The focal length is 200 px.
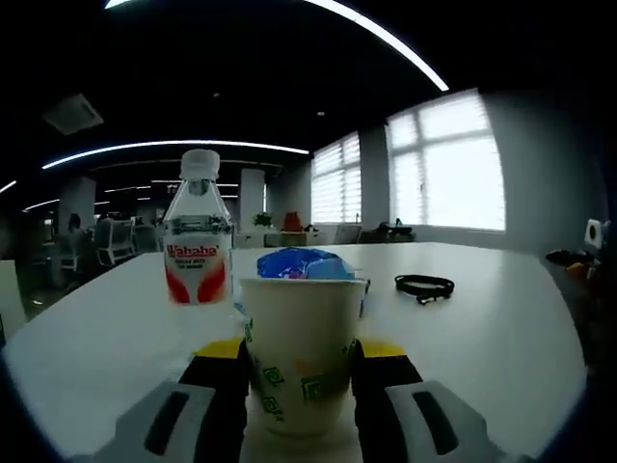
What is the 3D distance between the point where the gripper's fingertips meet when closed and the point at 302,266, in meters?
0.160

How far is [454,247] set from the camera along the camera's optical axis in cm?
128.4

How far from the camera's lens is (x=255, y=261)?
66.2cm

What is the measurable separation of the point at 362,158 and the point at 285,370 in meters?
4.308

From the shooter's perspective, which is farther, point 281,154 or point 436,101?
point 281,154

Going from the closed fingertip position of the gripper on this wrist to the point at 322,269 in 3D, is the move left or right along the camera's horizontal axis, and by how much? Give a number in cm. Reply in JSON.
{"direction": "right", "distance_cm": 2.5}

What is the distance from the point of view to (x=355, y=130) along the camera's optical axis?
4.014m

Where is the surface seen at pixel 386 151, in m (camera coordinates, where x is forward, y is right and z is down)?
(3.228, 1.462, -1.673)

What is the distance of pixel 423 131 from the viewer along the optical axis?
97.77 inches

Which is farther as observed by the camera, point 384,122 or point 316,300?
point 384,122

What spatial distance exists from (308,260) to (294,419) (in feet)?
0.738

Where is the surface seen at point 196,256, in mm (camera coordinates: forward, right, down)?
(125, -74, 8)

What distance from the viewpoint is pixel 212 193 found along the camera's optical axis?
0.141 meters

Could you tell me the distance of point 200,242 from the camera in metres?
0.126

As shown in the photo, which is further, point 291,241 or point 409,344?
point 291,241

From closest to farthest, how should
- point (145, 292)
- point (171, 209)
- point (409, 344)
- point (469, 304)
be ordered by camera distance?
point (171, 209)
point (409, 344)
point (469, 304)
point (145, 292)

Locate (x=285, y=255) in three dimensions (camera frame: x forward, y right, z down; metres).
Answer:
(0.323, -0.031, 0.018)

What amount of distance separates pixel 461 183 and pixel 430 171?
1.927 ft

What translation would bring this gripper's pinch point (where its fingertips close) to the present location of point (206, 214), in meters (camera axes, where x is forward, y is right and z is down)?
(0.006, -0.067, -0.071)

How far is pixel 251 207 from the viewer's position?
17.974ft

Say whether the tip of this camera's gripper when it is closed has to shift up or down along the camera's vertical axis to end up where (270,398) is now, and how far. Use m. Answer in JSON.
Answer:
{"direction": "down", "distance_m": 0.025}

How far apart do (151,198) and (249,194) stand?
273.7cm

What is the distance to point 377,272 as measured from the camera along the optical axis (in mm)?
531

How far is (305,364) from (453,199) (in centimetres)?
294.4

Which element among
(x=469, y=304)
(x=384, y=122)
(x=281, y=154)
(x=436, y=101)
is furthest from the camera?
(x=281, y=154)

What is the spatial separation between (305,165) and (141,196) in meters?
4.646

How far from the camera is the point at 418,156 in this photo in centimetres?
266.3
